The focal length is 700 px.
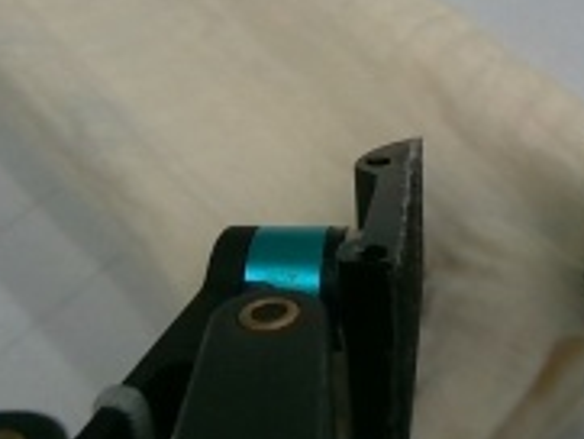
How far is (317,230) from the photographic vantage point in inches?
3.13

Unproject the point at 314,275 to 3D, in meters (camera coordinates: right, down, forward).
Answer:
(0.003, 0.006, 0.076)

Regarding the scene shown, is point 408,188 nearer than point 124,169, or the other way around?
point 408,188

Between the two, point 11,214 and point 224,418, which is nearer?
point 224,418

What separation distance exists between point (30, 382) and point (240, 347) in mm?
65

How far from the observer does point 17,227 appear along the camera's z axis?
0.133 m

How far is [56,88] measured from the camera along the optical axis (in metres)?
0.122

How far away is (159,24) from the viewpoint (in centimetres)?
13.0

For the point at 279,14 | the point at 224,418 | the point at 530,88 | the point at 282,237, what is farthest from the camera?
the point at 279,14

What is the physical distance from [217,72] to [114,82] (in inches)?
0.65

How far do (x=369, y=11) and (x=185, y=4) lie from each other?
0.036m

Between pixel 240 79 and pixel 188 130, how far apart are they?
13 millimetres

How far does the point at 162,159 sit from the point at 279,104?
19 mm

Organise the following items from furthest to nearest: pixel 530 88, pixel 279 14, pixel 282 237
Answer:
pixel 279 14 > pixel 530 88 > pixel 282 237

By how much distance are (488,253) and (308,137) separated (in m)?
0.033

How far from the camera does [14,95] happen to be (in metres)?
0.134

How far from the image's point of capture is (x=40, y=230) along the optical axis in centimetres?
13.2

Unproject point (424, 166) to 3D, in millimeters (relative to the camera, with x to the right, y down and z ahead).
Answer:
(19, -8, 101)

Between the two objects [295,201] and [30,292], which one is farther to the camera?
[30,292]

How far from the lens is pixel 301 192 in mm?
104

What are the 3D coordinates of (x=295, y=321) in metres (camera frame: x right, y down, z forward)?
(0.001, 0.009, 0.067)

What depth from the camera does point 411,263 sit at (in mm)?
81

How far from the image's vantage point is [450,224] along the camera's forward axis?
97mm
